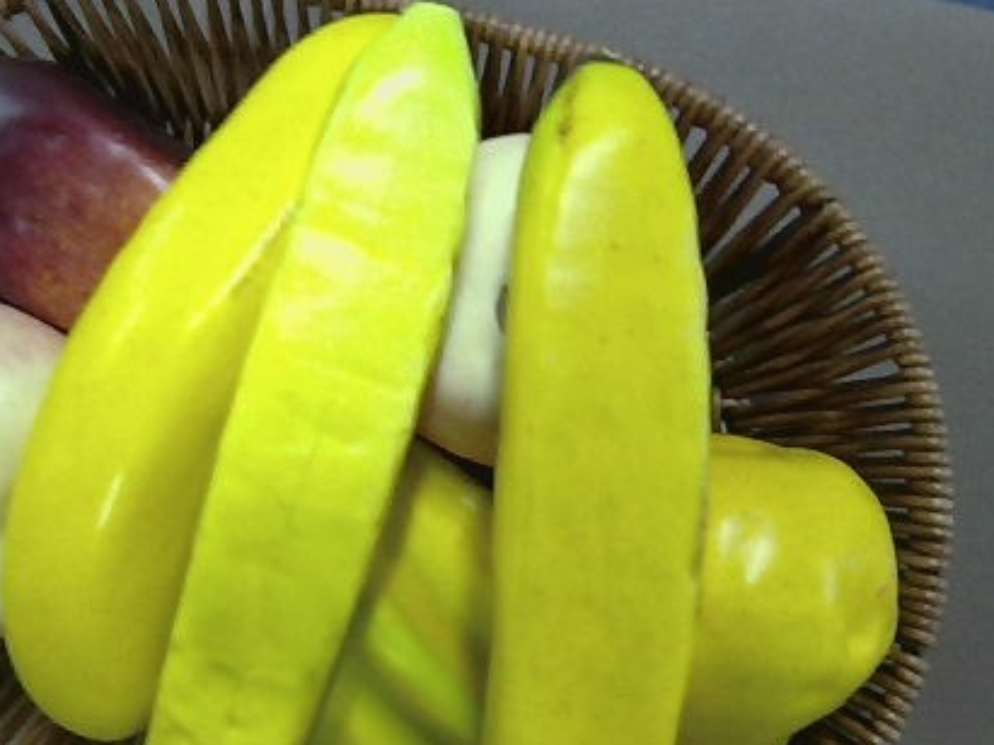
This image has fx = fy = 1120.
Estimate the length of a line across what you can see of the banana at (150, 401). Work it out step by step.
Actual size ≈ 15.0 cm
Edge pixels: (41, 710), (266, 73)
Size in the image = √((266 − 41)² + (710 − 73)²) = 676 px
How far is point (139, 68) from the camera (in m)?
0.313
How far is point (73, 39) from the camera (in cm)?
30.7
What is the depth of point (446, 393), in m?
0.240
